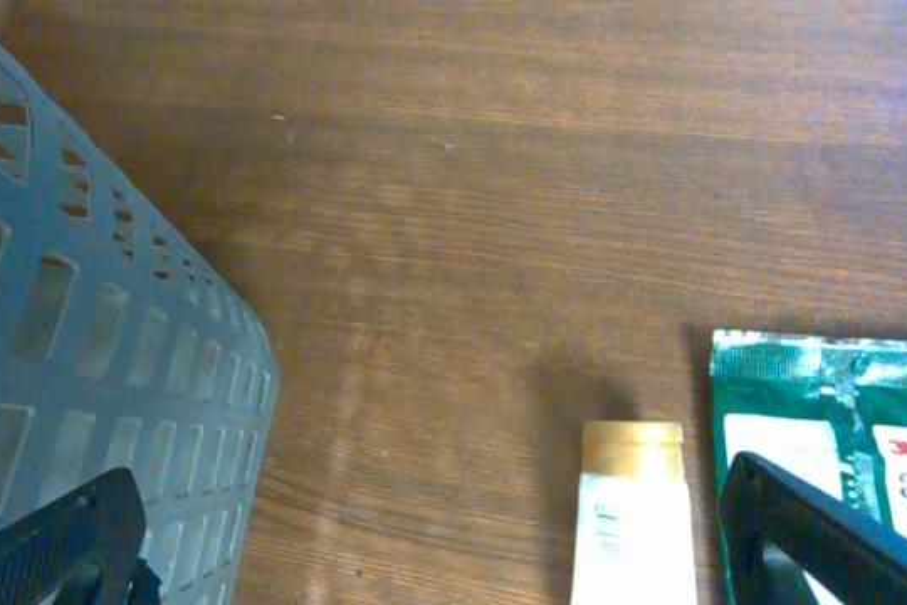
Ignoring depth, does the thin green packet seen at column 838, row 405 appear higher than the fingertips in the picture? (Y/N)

Y

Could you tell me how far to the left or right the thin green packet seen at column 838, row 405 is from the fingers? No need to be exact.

0.22 metres to the right

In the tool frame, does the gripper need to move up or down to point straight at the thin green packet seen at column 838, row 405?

down

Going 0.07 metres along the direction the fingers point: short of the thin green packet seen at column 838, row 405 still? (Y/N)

Y

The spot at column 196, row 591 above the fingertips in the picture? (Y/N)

N

